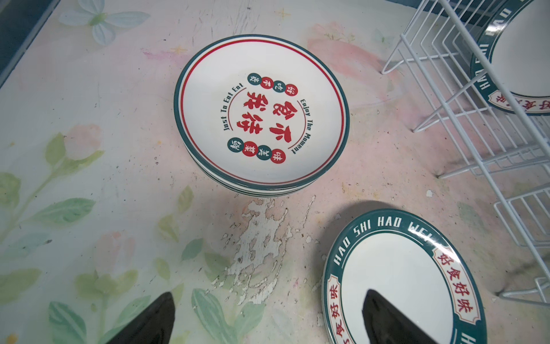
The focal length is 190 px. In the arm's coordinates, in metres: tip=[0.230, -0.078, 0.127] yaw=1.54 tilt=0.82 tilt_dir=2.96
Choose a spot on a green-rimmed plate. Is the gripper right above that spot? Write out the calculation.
Green-rimmed plate: at (399, 283)
Going straight down, the gripper lands at: (246, 278)
Error right in the image ≈ 0.179 m
Error up in the image ≈ -0.007 m
Image right, in the arm's axes = (cos(yaw), sin(yaw)) = (cos(1.54), sin(1.54)) = (0.031, 1.000)
Image up, in the arm's axes = (-sin(yaw), cos(yaw)) = (-1.000, 0.031)
Move = error right × image right + error up × image up = 0.179 × (0.031, 1.000) + (-0.007) × (-1.000, 0.031) = (0.013, 0.179) m
Goal = tip + move = (0.230, -0.078) + (0.013, 0.179) = (0.243, 0.101) m
Length of the move = √(0.013² + 0.179²) = 0.179 m
Lined up (within 0.02 m)? 0.179 ≥ 0.02, so no
